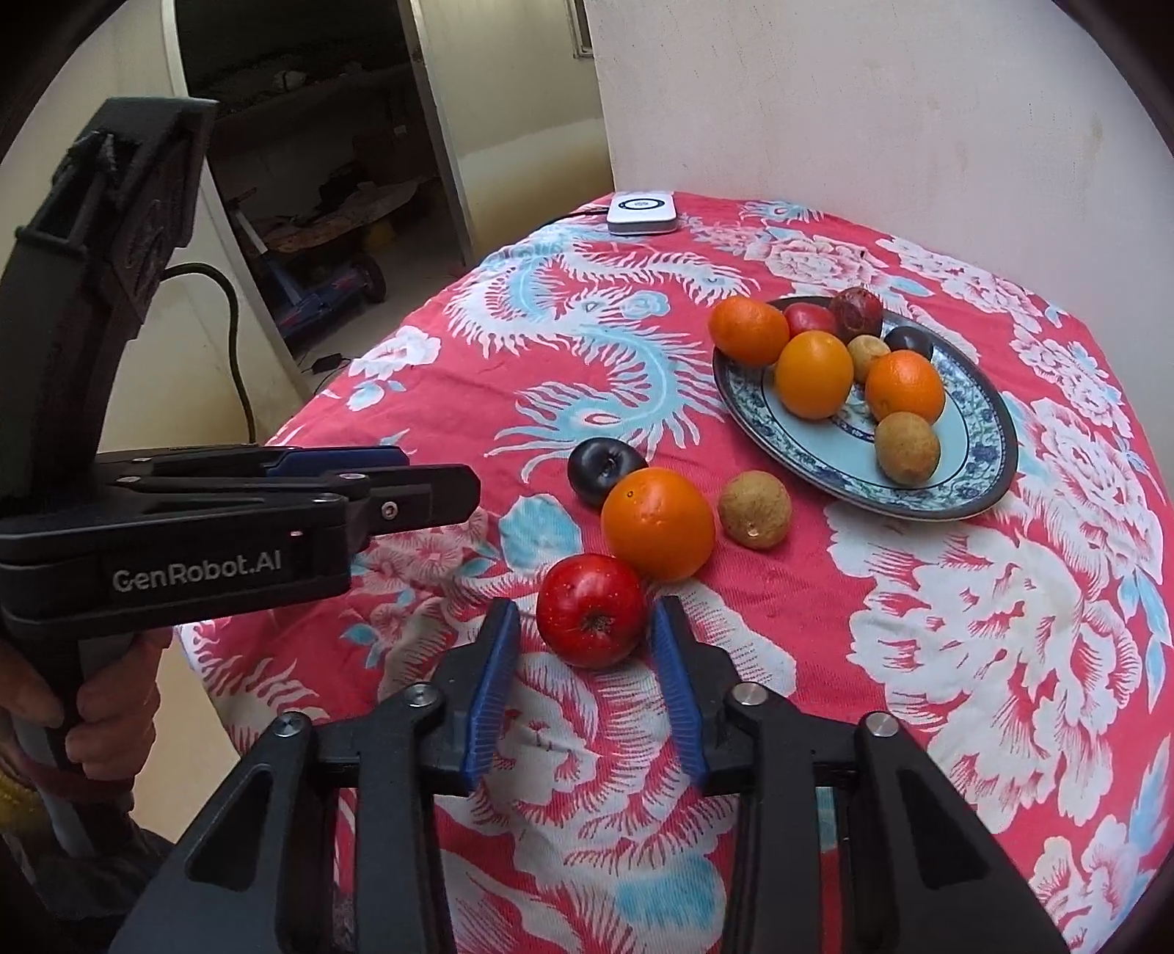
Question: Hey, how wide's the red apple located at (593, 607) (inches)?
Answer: roughly 1.1 inches

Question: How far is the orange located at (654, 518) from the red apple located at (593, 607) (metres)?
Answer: roughly 0.029 metres

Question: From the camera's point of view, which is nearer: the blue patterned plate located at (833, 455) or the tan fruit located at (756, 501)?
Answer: the tan fruit

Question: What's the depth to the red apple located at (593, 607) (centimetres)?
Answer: roughly 10.7 centimetres

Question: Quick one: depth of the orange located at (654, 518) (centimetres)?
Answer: roughly 11.9 centimetres

